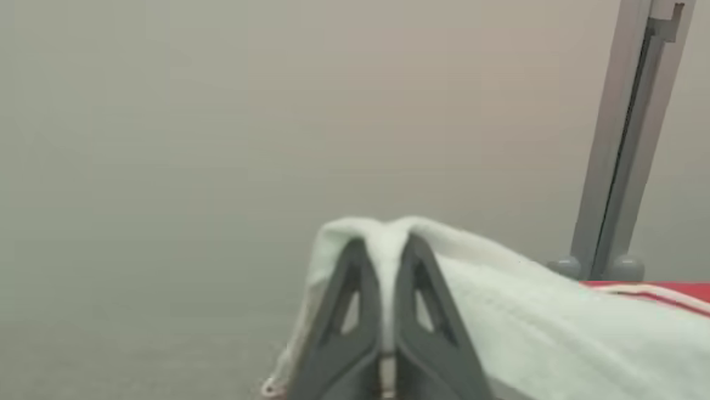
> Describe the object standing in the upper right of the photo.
It is a grey, slightly tilted post with a dark groove running along it.
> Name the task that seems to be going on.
picking up or moving a cloth
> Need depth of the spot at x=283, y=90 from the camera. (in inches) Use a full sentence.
The z-distance from the camera to the spot at x=283, y=90 is 21.3 in.
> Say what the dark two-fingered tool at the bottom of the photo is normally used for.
gripping and picking things up
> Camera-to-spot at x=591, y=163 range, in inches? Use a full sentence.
Measured from the camera, the spot at x=591, y=163 is 22.5 in away.
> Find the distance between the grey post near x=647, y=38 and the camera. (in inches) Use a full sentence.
The distance between the lens and the grey post near x=647, y=38 is 20.8 in.
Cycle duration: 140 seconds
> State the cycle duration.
140 seconds
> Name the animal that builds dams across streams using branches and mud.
beaver
